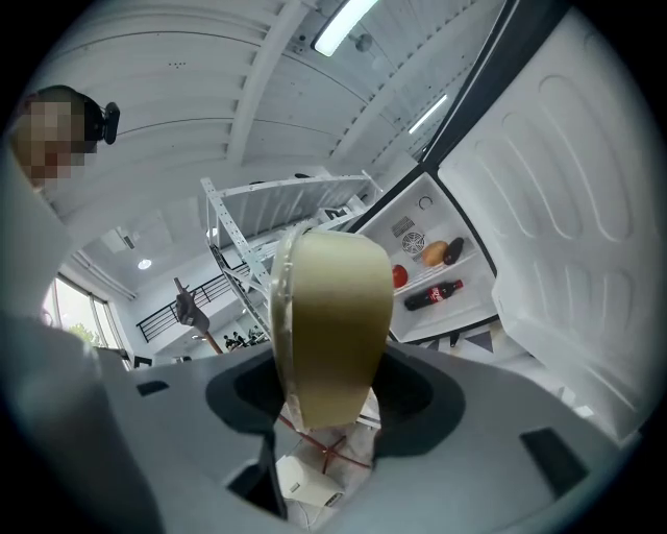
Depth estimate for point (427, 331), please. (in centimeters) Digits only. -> 47.2
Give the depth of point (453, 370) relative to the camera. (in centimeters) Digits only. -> 4.3
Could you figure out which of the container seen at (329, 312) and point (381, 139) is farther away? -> point (381, 139)
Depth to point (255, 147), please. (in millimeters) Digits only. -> 1538
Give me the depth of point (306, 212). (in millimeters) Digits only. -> 1699
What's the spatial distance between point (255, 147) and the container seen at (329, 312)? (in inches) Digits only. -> 89.2
